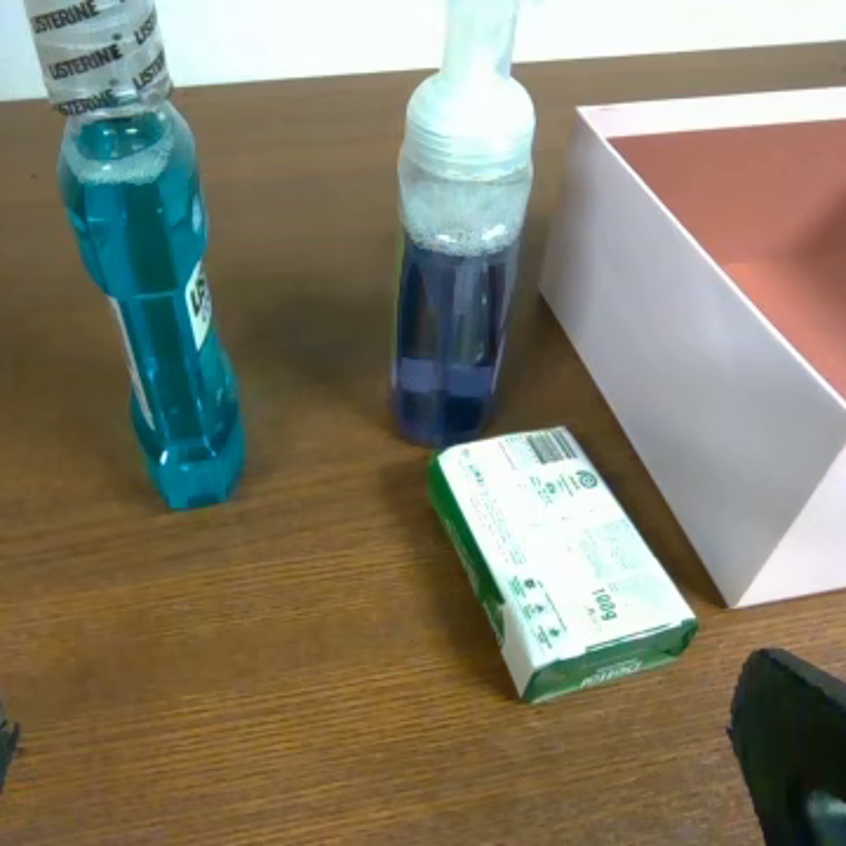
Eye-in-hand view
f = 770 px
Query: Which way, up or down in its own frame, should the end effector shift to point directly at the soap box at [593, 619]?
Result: Down.
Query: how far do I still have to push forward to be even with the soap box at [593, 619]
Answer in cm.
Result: 10.8 centimeters.
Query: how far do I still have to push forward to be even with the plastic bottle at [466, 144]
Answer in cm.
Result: 17.7 centimeters.
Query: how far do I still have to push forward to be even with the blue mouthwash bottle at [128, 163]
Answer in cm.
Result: 13.3 centimeters.
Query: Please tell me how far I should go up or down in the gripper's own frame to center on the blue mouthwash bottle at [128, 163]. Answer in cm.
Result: Up by 4.7 centimeters.
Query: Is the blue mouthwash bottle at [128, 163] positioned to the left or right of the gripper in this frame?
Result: Left.
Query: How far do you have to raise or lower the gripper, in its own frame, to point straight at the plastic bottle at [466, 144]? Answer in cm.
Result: Up by 4.7 centimeters.
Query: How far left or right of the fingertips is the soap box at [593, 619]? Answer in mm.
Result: Right by 64 millimeters.
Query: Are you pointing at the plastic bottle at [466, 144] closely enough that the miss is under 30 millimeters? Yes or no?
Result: No.
